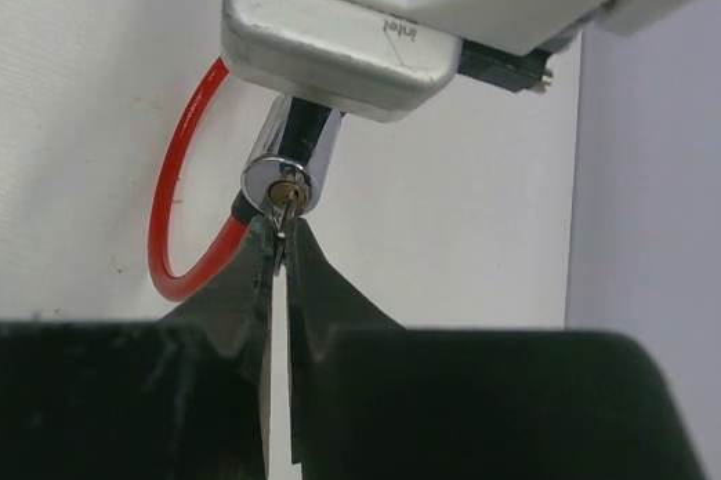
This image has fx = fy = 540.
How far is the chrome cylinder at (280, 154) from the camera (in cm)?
16.3
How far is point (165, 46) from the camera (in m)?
0.383
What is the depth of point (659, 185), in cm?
58.3
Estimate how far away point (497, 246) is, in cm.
54.5
